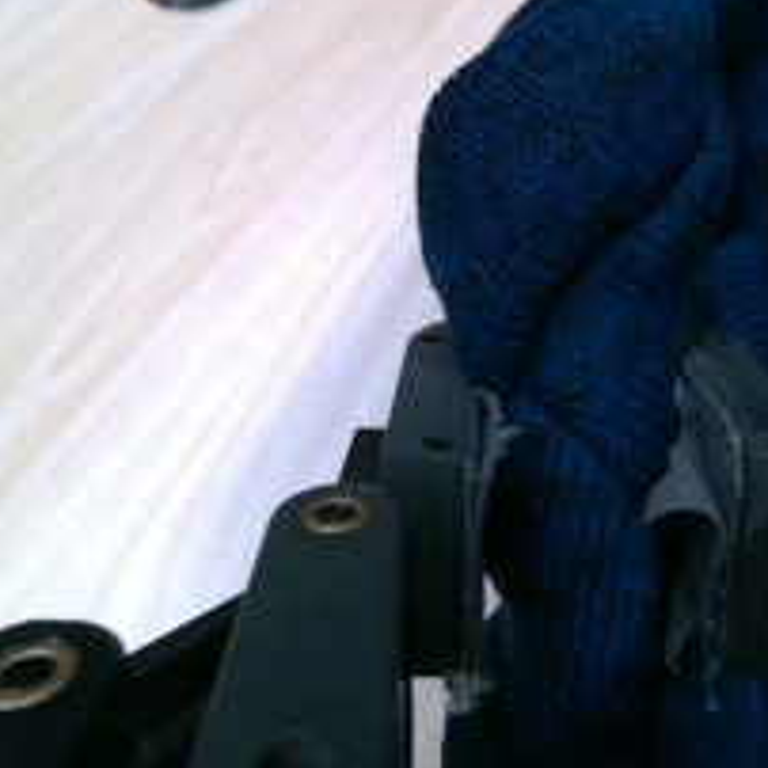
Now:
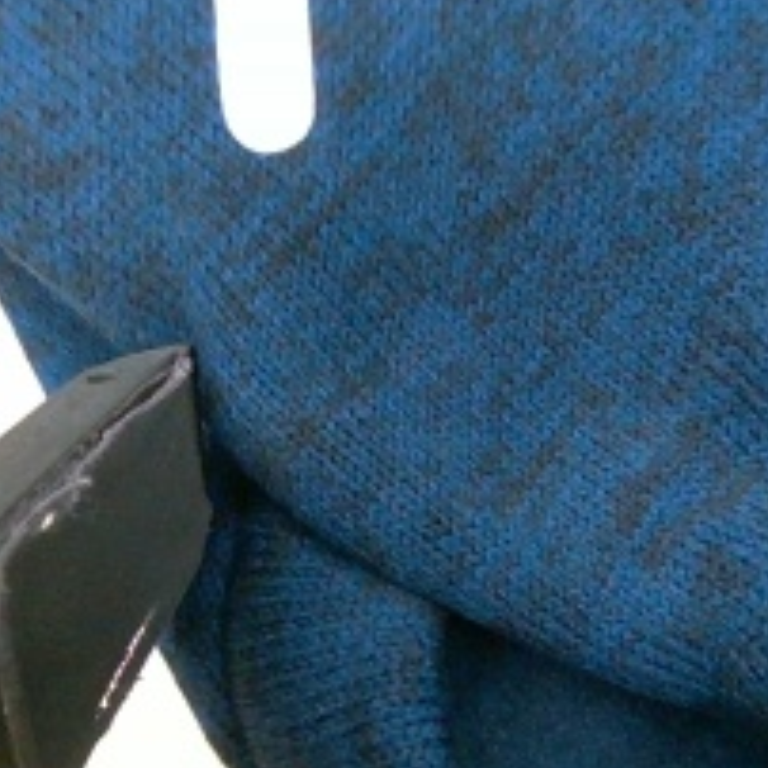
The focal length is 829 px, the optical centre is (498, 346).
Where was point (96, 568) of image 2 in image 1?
on the gripper
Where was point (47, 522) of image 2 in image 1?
on the gripper
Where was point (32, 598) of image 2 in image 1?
on the gripper
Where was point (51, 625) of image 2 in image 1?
on the gripper
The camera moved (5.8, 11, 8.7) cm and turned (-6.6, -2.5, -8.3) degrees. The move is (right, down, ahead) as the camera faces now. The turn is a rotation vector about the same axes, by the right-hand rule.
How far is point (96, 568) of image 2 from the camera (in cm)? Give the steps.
In image 1: it moves with the camera, so can't triangulate
Estimated depth: about 7.2 cm
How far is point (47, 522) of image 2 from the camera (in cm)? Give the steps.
In image 1: it moves with the camera, so can't triangulate
Estimated depth: about 6.5 cm
